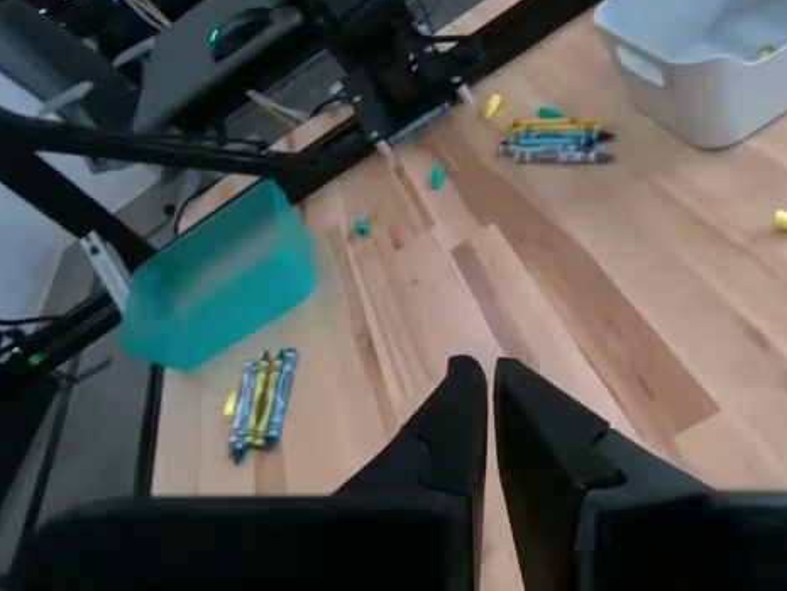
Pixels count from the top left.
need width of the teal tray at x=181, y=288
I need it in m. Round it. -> About 0.19 metres.
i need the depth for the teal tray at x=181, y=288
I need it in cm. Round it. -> About 60 centimetres.
